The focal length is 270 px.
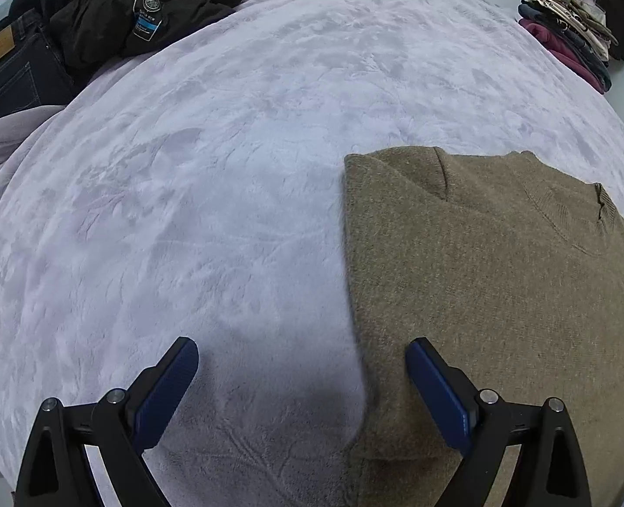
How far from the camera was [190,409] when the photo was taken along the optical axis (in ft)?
0.370

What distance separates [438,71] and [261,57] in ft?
0.628

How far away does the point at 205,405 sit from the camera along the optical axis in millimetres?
114

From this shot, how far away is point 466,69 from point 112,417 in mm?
403

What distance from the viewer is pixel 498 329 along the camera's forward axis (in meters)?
0.118

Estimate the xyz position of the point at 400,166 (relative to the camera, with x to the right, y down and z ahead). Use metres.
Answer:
(0.057, -0.055, 0.158)

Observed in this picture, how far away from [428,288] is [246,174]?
0.428 ft

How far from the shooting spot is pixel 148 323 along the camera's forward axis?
0.431ft

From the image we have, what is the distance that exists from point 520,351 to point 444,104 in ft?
0.677

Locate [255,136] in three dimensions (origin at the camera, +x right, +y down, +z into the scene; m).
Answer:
(-0.041, -0.087, 0.181)

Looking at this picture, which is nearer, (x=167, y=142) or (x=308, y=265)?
(x=308, y=265)

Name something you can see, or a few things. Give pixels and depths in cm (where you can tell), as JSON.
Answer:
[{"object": "pale lilac plush bedspread", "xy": [195, 193], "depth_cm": 16.4}, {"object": "black jacket", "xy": [94, 23]}, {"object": "olive-brown knit sweater", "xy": [495, 280], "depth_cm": 12.9}]

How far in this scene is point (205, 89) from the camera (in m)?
0.212

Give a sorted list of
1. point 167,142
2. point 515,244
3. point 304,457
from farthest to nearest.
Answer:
point 167,142
point 515,244
point 304,457

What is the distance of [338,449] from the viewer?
10.4 cm

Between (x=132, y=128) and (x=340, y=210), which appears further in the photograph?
(x=132, y=128)

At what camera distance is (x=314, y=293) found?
0.135m

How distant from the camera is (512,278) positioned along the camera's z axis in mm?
129
